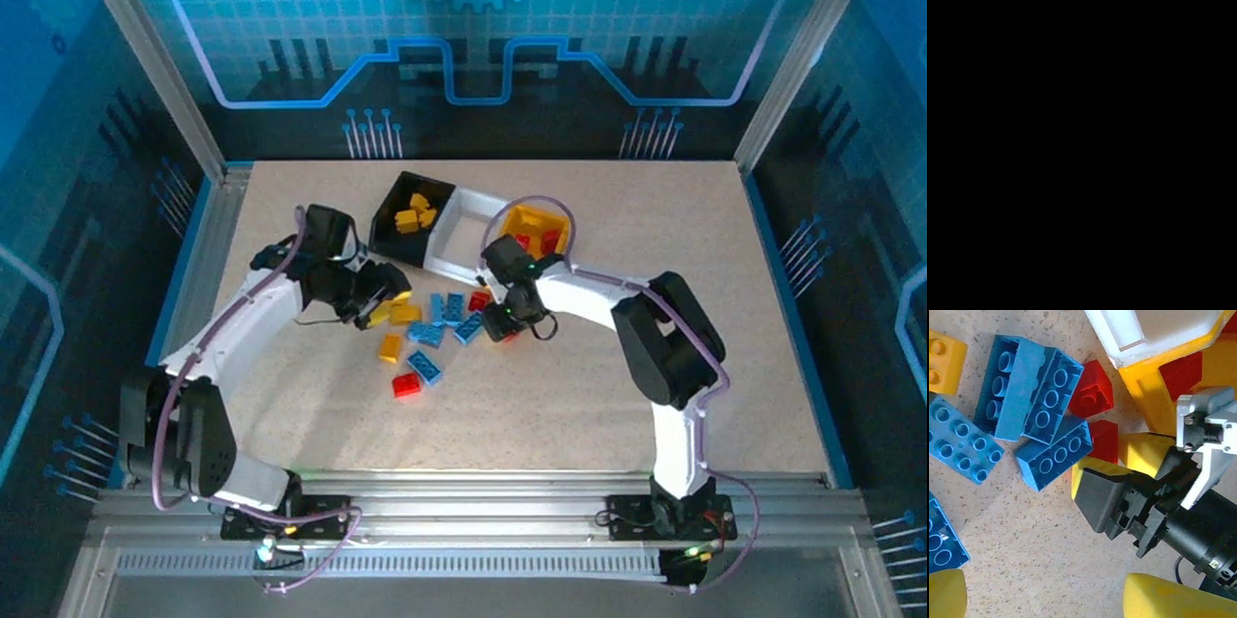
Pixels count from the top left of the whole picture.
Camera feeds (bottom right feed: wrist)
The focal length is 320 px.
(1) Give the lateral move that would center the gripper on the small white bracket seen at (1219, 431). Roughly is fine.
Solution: Right 107 millimetres
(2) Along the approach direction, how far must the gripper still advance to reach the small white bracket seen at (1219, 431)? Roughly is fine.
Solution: 119 millimetres
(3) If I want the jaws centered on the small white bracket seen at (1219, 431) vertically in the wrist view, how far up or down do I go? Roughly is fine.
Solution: Up 7 millimetres
